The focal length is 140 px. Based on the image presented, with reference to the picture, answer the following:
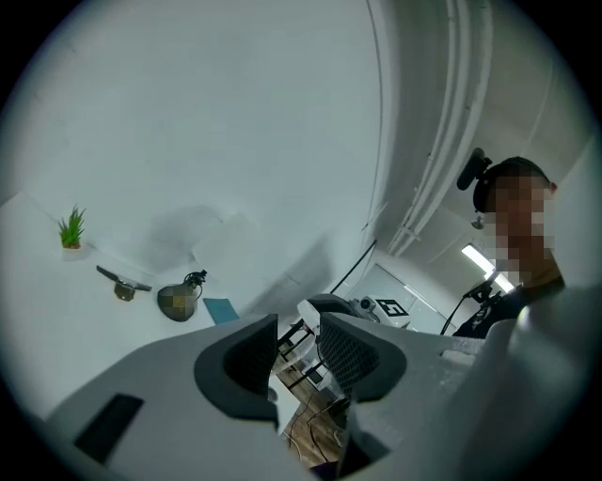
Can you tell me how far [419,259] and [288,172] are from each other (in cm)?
306.5

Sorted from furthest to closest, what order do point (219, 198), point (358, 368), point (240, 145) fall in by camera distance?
point (219, 198) → point (240, 145) → point (358, 368)

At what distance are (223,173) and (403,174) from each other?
2.375 meters

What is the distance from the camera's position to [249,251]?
0.401 meters

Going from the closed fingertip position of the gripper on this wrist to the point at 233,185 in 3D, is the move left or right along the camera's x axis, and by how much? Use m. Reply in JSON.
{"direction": "left", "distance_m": 0.223}

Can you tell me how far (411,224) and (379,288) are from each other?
1280 mm

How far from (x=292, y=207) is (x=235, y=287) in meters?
0.500

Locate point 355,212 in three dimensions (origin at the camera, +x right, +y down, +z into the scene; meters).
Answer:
(0.484, -0.259, 1.217)

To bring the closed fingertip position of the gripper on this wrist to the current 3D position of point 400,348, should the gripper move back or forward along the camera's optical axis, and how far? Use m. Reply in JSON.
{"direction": "back", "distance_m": 0.063}

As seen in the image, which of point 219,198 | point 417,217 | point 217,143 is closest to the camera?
point 217,143

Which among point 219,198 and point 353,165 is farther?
point 353,165

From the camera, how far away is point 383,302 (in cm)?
23.6

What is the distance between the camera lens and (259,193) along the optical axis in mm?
493

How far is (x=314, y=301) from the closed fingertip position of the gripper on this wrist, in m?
0.116

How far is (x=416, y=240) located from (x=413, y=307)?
1.313 meters

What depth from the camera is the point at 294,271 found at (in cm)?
103.7

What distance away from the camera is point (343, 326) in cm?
8.0

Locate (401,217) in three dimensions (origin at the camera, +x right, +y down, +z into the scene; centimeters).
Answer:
(181.9, -44.0, 226.0)

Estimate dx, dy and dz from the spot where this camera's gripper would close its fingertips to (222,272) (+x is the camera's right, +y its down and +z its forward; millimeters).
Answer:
(-220, 31, 240)

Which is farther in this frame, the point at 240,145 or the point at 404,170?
the point at 404,170

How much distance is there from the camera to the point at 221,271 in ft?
1.137

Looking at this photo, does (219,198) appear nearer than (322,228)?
Yes

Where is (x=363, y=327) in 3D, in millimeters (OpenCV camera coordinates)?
(39, 53, 76)

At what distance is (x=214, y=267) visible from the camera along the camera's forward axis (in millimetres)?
334

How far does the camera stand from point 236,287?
679mm

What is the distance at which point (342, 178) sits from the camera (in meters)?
0.806

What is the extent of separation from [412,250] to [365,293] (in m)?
1.330
